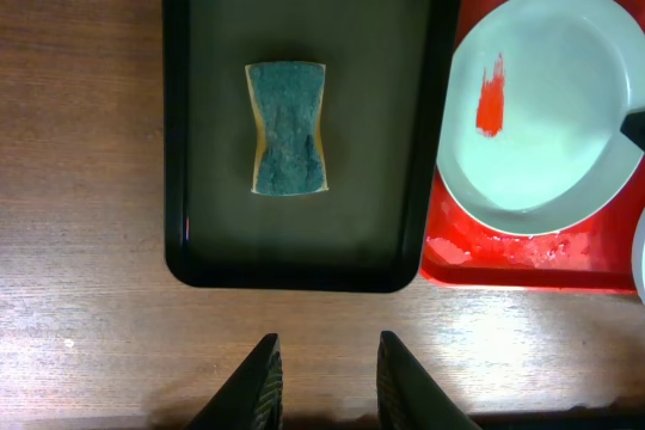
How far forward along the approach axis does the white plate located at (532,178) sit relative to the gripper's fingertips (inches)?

9.3 inches

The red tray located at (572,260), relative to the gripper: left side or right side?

right

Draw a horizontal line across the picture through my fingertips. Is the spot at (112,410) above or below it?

below

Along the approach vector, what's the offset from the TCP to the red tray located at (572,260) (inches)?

9.1 inches

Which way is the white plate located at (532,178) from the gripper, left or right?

right

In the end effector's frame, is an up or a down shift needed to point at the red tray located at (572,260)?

down

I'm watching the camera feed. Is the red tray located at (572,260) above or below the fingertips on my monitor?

above

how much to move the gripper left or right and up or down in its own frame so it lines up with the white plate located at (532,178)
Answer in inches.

right 6.6 inches, then down 1.7 inches

